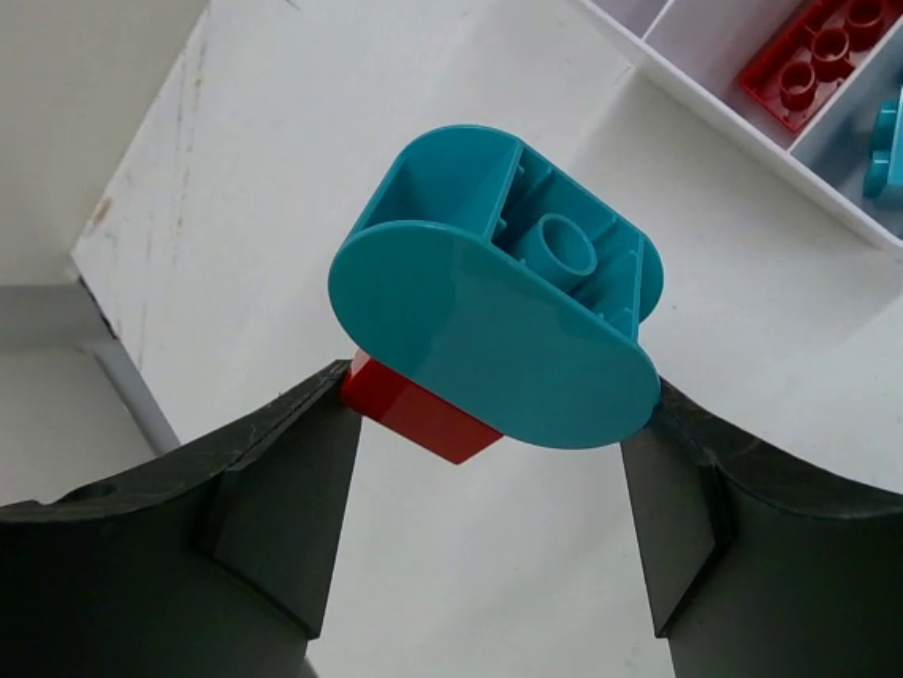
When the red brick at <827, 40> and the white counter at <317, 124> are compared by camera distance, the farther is the white counter.
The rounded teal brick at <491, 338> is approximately 59 millimeters in width.
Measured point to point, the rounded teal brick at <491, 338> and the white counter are 325 millimeters apart.
